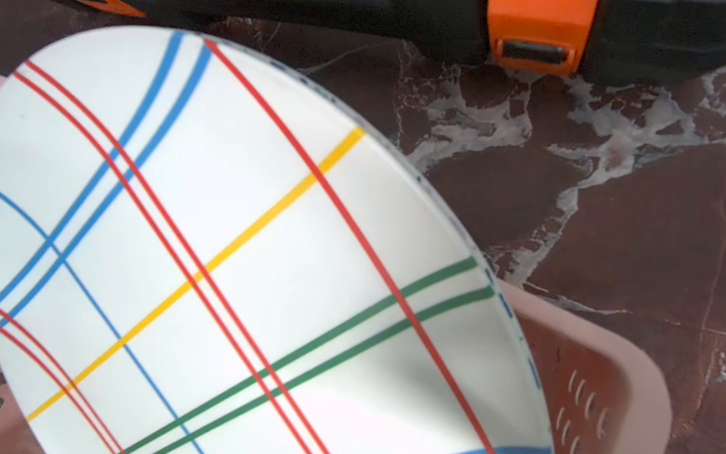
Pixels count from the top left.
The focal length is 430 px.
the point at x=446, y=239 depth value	0.092 meters
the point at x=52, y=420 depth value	0.225 meters
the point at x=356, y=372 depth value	0.124 meters
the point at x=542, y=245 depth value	0.190 meters
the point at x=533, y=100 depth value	0.198 meters
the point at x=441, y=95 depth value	0.214 meters
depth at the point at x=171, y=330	0.159 meters
